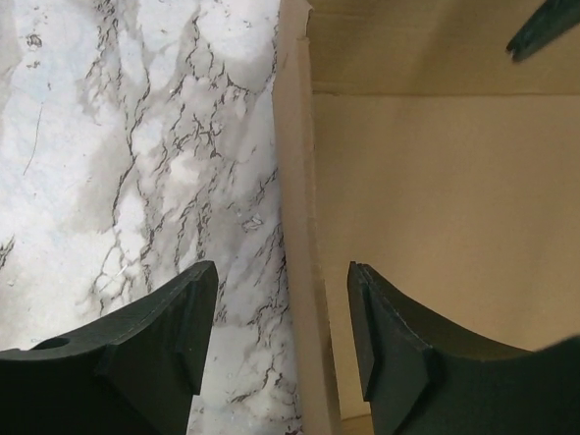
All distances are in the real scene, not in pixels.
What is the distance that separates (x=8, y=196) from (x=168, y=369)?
150mm

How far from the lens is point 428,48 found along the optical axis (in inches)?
8.19

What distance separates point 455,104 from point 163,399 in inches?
9.07

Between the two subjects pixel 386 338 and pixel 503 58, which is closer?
pixel 386 338

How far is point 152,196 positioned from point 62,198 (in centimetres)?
4.3

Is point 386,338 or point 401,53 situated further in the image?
point 401,53

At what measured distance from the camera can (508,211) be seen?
237 millimetres

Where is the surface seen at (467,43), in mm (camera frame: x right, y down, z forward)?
(98, -96, 209)

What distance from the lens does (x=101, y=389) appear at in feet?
0.21

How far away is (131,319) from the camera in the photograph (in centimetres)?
8.9

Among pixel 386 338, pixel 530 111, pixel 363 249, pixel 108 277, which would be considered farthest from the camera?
pixel 530 111

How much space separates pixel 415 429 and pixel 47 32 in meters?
0.24

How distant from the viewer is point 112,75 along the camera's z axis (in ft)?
0.67

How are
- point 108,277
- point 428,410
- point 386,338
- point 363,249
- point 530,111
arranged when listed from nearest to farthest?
point 428,410 → point 386,338 → point 108,277 → point 363,249 → point 530,111

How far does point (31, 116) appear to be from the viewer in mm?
196

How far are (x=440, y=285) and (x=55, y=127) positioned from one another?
22.6 cm

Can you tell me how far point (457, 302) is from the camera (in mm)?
223

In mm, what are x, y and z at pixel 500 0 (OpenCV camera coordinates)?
(106, -109, 191)

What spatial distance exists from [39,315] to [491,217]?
25.5cm

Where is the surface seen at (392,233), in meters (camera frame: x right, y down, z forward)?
(0.059, 0.009, 0.221)

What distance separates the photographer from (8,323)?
0.18m

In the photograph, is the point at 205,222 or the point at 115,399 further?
the point at 205,222

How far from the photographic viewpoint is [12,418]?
0.161ft
